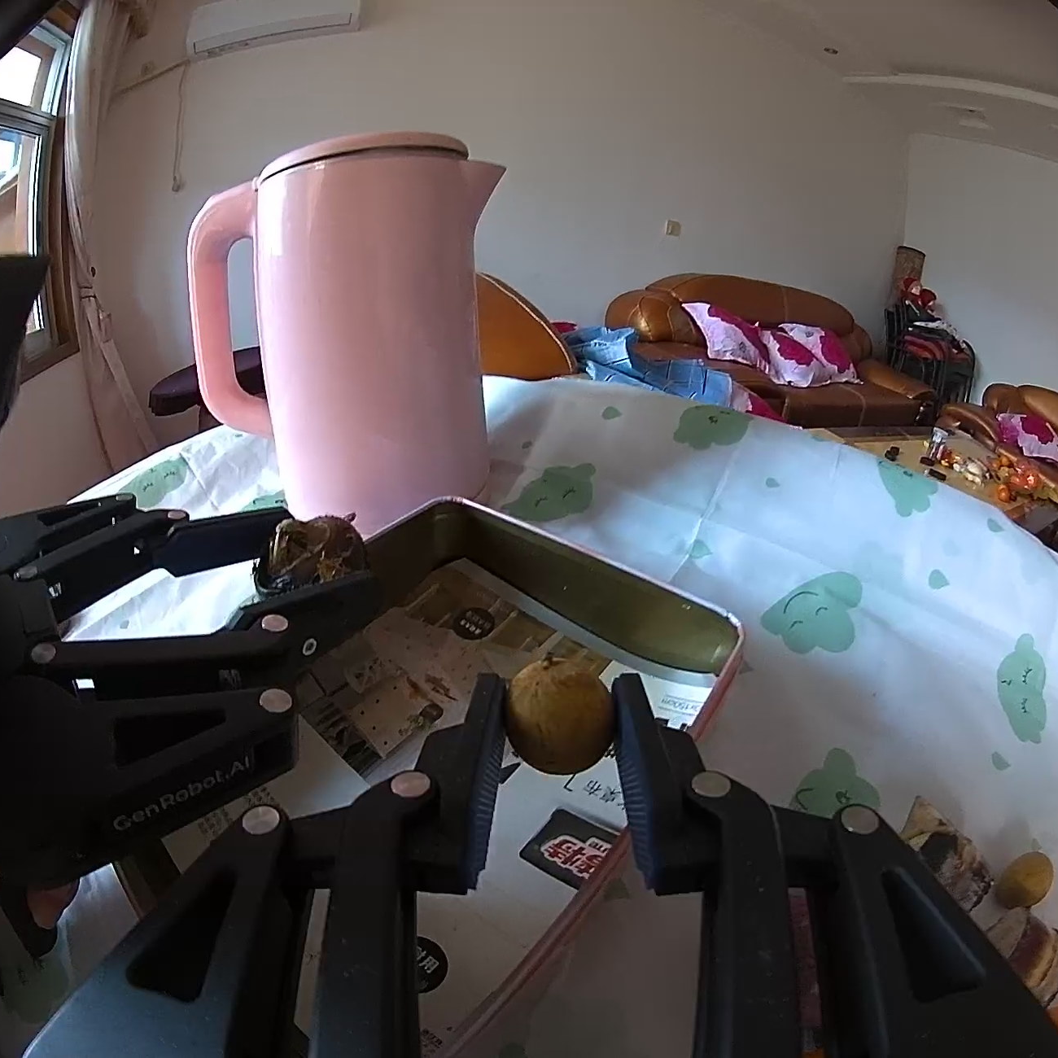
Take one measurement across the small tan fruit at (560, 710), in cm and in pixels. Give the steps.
Actual size ≈ 2.7 cm
Opposite edges: (560, 657), (560, 775)
Size in pixels = 775 − 657 = 118 px
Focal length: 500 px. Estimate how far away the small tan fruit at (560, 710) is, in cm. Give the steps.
Depth = focal length × actual size / size in pixels = 500 × 2.7 / 118 = 11.4 cm
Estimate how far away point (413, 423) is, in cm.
25.0
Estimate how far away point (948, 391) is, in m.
2.655
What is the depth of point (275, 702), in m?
0.087
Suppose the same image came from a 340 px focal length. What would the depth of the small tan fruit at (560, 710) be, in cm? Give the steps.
Depth = focal length × actual size / size in pixels = 340 × 2.7 / 118 = 7.8 cm
